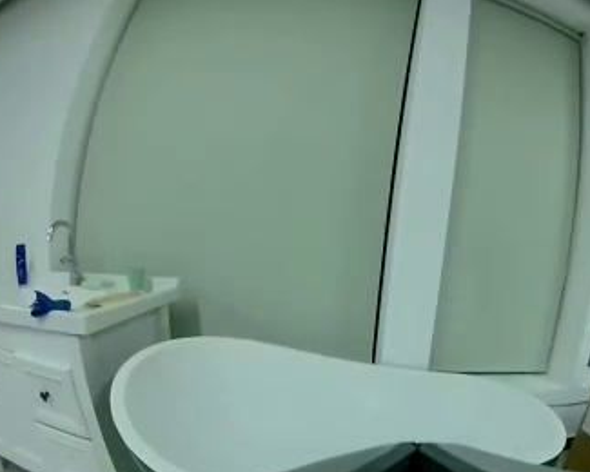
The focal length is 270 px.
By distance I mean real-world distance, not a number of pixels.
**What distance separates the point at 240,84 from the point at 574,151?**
161.5 centimetres

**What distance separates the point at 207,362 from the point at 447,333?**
95.8 centimetres

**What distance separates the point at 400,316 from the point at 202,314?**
83.3 centimetres

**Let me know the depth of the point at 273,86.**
121.1 centimetres

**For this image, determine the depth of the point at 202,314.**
121.4 centimetres

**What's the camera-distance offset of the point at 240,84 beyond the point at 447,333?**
22.3 centimetres

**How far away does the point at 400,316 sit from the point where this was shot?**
93.1 centimetres

